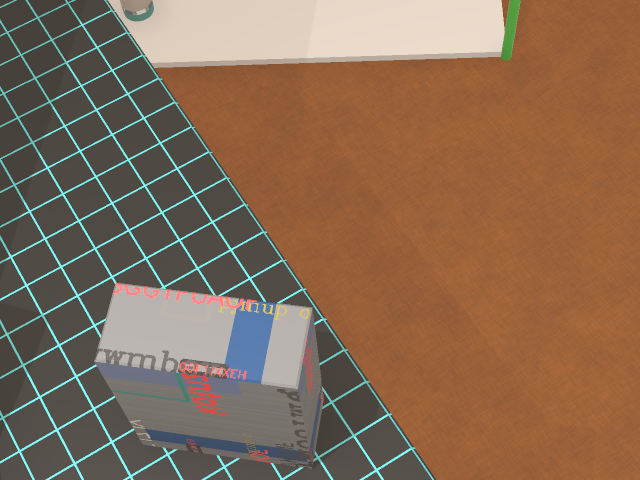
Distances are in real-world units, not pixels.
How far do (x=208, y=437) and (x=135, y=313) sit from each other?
0.242 ft

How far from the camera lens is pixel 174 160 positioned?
0.525 meters

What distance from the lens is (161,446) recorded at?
1.498 feet

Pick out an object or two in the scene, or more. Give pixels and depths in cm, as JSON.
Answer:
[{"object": "box", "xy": [214, 373], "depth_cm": 37.5}]

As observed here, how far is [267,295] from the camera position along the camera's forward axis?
489 millimetres

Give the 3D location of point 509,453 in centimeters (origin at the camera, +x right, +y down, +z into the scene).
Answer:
(22.9, 25.8, 134.9)

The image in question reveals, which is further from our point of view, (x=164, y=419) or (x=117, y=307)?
(x=164, y=419)

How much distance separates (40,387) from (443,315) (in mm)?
1006

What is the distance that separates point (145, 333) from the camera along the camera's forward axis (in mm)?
383

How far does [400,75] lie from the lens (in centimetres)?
162.4

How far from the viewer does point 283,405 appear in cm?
38.8

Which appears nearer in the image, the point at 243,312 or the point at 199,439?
the point at 243,312

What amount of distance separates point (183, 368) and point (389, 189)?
1171mm

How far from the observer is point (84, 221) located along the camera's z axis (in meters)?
0.512

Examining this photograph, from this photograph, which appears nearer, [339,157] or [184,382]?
[184,382]

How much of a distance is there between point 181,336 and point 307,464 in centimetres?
9.5

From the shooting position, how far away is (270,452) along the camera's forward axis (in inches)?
17.31

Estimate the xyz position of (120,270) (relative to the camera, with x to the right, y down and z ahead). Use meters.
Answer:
(-0.089, 0.014, 0.499)
